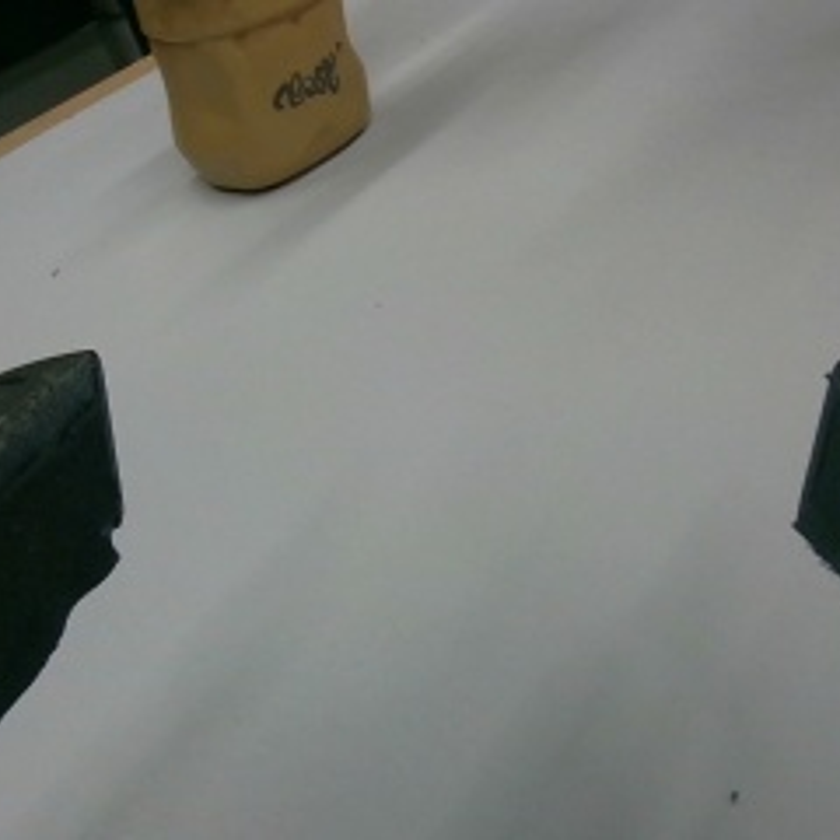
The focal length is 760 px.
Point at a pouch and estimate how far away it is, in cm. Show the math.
Pixel: (260, 89)
Edges: (168, 105), (356, 49)
Apparent size = √((356 - 168)² + (105 - 49)²) = 196 px
Actual size ≈ 7.8 cm
Depth = focal length × actual size / apparent size = 760 × 7.8 / 196 = 30.2 cm
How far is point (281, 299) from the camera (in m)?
0.25
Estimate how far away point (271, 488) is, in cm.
19.3
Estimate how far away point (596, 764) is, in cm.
13.1
